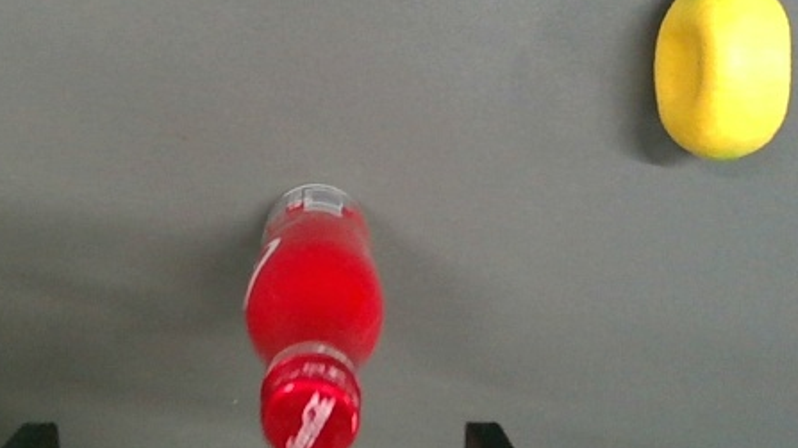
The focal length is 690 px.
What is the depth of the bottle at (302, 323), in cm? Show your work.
True size ≈ 4.8 cm
Endpoints: (247, 323), (381, 323)
Size in pixels = 381 - 247 = 134 px
Depth = focal length × true size / size in pixels = 690 × 4.8 / 134 = 24.7 cm
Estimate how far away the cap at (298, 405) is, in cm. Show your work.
True size ≈ 2.7 cm
Endpoints: (261, 405), (359, 405)
Size in pixels = 359 - 261 = 98 px
Depth = focal length × true size / size in pixels = 690 × 2.7 / 98 = 19.0 cm
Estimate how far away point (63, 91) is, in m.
0.346
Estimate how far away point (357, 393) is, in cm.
19.3
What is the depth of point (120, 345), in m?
0.375
